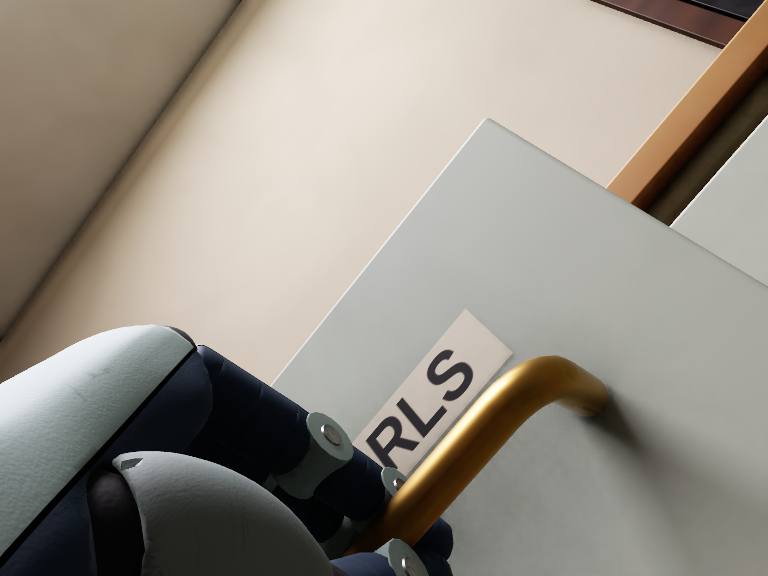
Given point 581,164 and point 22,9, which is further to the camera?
point 22,9

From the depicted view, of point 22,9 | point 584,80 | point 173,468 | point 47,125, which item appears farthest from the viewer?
point 47,125

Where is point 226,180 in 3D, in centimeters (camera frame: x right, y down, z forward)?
(-31.8, -21.7, 127.0)

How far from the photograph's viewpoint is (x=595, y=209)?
166mm

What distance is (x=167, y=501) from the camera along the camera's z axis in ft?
0.25

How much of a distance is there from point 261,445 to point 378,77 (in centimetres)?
106.1

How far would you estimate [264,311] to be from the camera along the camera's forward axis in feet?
3.56

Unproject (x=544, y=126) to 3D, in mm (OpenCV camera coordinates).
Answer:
(224, -225, 878)

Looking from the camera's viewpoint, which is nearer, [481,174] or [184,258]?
[481,174]

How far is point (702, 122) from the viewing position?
0.33 meters

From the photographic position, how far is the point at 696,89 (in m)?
0.33

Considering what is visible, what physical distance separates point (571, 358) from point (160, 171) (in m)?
1.41

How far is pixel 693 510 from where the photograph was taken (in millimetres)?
132

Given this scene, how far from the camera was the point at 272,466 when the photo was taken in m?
0.13

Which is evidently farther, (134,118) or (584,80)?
(134,118)

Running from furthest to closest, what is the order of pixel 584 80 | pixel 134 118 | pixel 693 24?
pixel 134 118
pixel 584 80
pixel 693 24

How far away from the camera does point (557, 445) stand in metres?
0.15

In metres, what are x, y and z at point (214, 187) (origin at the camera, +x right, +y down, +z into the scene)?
(-0.346, -0.205, 1.286)

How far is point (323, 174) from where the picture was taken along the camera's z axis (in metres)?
1.11

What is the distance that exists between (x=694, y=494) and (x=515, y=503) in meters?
0.04

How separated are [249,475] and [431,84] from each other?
969mm

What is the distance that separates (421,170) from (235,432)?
2.917ft

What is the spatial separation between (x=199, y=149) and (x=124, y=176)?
27.3 centimetres
